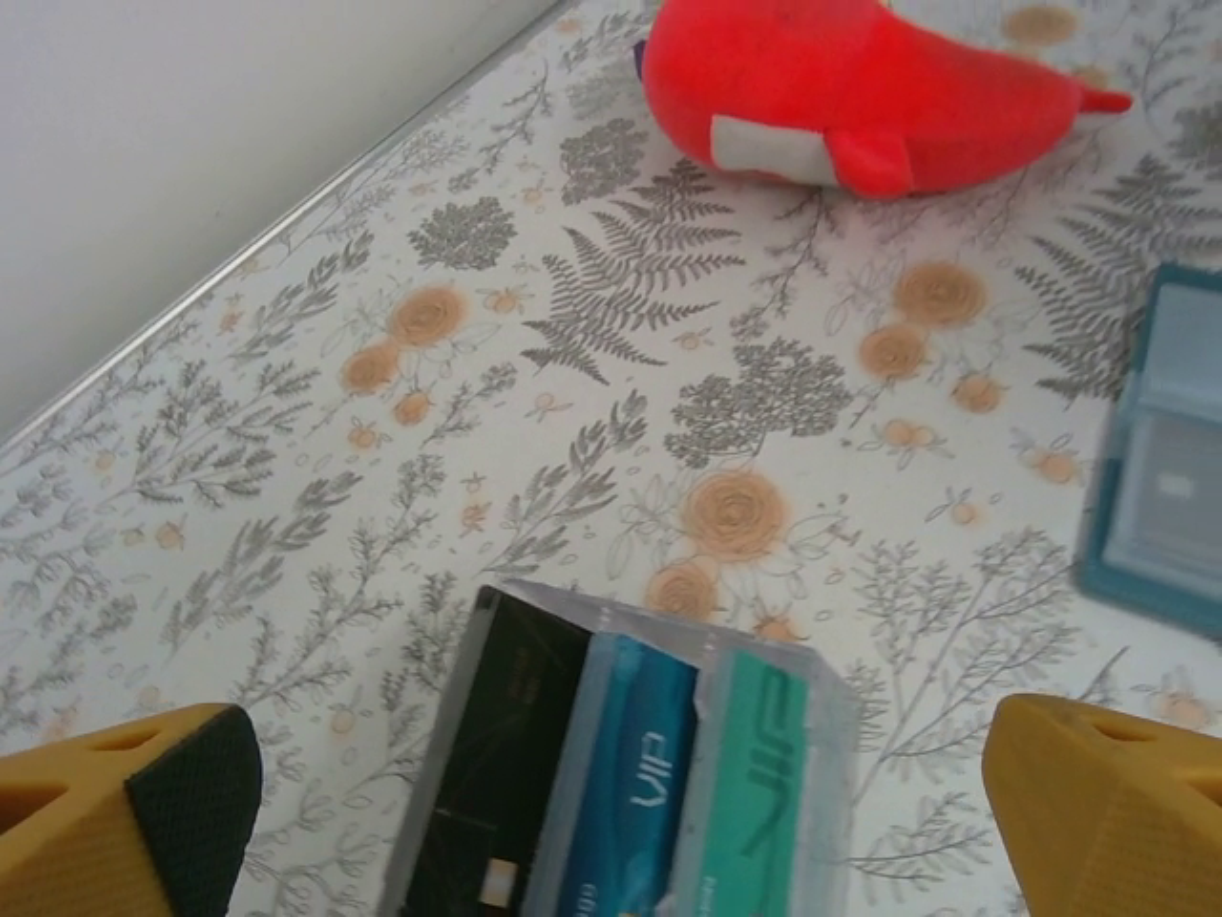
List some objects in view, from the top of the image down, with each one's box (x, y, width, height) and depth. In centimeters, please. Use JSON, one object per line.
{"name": "red plush toy", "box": [636, 0, 496, 199], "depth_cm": 33.0}
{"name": "clear plastic box", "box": [380, 581, 479, 336], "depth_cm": 22.4}

